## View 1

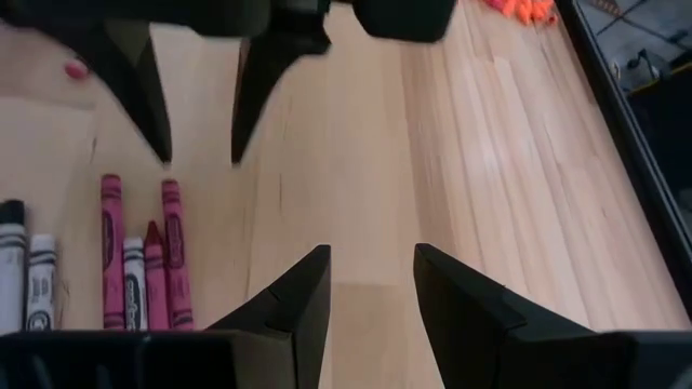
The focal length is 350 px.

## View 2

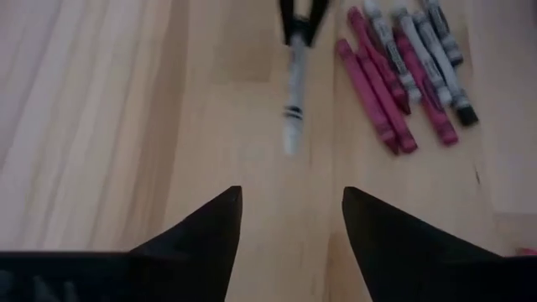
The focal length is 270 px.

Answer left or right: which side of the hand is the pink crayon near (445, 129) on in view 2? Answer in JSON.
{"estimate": "right"}

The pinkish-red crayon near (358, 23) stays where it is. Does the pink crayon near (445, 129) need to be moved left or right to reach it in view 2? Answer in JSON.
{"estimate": "left"}

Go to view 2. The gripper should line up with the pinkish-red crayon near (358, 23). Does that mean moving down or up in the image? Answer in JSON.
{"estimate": "up"}

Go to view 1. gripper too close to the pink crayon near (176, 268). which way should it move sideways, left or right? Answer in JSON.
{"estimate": "right"}

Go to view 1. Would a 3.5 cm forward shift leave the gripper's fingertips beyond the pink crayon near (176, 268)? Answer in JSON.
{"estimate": false}

